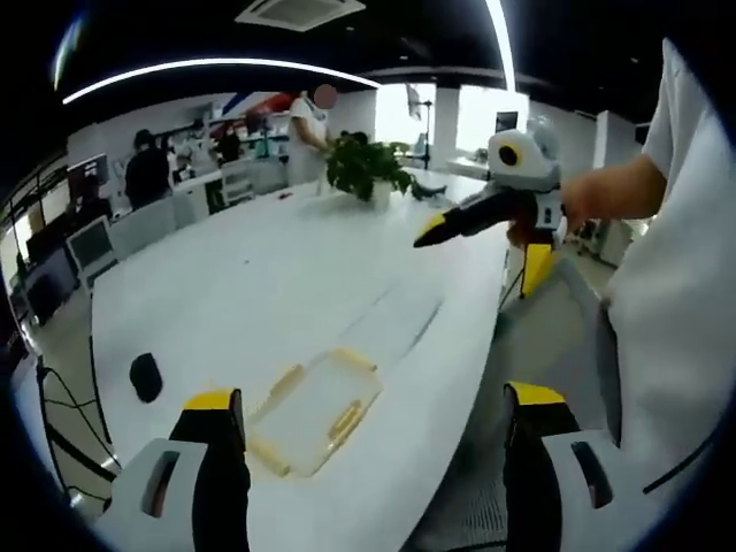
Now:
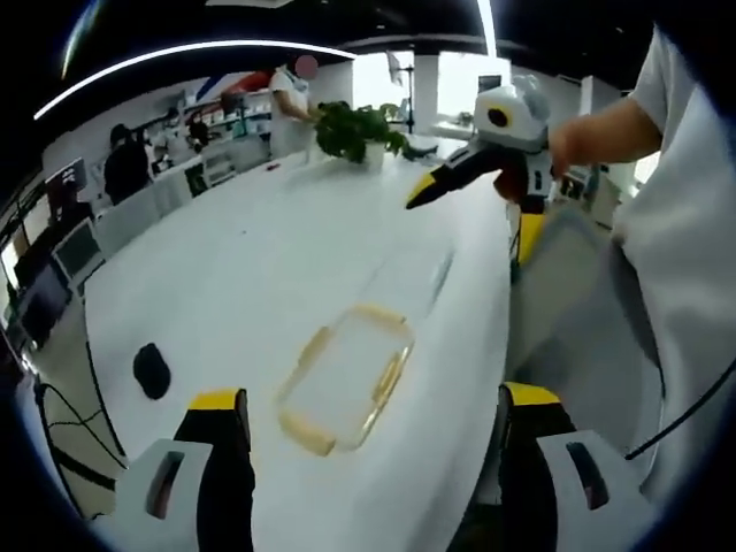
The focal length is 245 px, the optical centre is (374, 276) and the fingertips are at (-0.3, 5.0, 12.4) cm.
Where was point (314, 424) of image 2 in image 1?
[276, 450]
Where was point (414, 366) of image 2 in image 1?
[377, 411]
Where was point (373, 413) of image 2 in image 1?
[329, 448]
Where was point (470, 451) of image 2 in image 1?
[417, 490]
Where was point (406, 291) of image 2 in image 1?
[385, 339]
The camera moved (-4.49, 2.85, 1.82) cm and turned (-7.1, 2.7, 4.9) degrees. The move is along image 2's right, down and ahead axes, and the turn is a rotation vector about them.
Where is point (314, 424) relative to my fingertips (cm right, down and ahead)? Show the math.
In image 1: (276, 450)
Lens distortion: too large to triangulate
Estimated depth ≈ 21.9 cm
Right of the camera ≈ -6.3 cm
Down from the camera ≈ 15.6 cm
From the fingertips = (right, down, depth) − fingertips = (-6.3, 15.6, 21.9) − (-0.3, 5.0, 12.4) = (-6.0, 10.6, 9.5) cm
Is that point where the fingertips would close? no
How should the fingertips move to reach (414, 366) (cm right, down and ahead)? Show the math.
In image 1: (377, 411)
Lens distortion: significant, but it mostly cancels in the depth
Without the rotation = (377, 411) rotated by (7.1, -2.7, -4.9) degrees = (375, 374)
Disparity in x = 375 − 414 = -39 px
Pixels from centre = 375 − 374 = 1 px
Depth = (focal length × move right − pixels from centre × move ahead) / disparity = (245 × (-4.49) − 1 × 1.82) / (-39) = (-1100.05 − 1.82) / (-39) = -1101.87 / (-39) = 28.3 cm
Right of the camera ≈ 4.9 cm
Down from the camera ≈ 10.9 cm
From the fingertips = (right, down, depth) − fingertips = (4.9, 10.9, 28.3) − (-0.3, 5.0, 12.4) = (5.2, 5.9, 15.9) cm
Is that point where the fingertips would close? no
